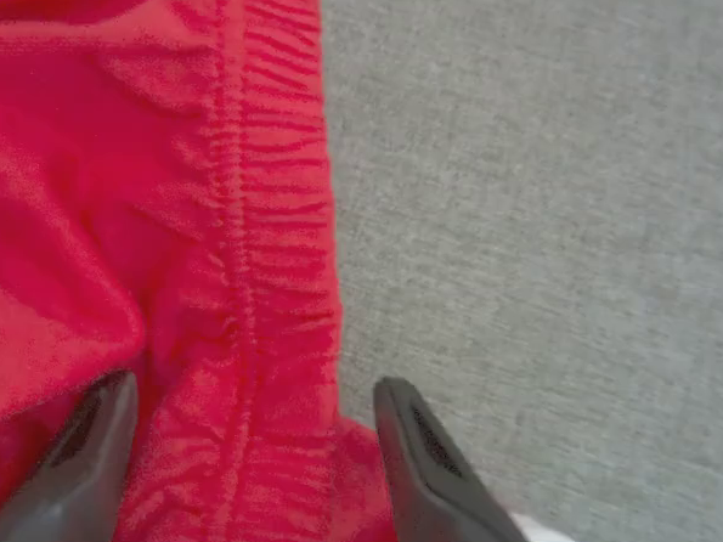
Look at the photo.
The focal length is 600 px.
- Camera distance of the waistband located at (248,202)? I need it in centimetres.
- 9.3 centimetres
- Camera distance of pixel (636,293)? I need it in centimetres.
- 13.3 centimetres
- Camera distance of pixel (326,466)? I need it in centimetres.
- 9.6 centimetres
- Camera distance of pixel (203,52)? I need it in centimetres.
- 9.2 centimetres
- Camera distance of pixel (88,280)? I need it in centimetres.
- 9.0 centimetres
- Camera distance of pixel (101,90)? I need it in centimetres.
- 9.1 centimetres
